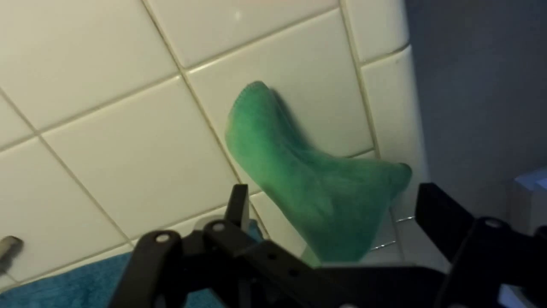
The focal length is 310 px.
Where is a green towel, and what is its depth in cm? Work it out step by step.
Position in the image: (333, 193)
Edges: (225, 134), (380, 222)
Size in pixels = sqrt((380 - 225)^2 + (222 - 134)^2) = 178 px
Physical size: about 10.7 cm
Depth = focal length * physical size / size in pixels = 310 * 10.7 / 178 = 18.6 cm
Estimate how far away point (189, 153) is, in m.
0.24
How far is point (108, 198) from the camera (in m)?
0.25
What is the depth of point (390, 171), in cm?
21.7
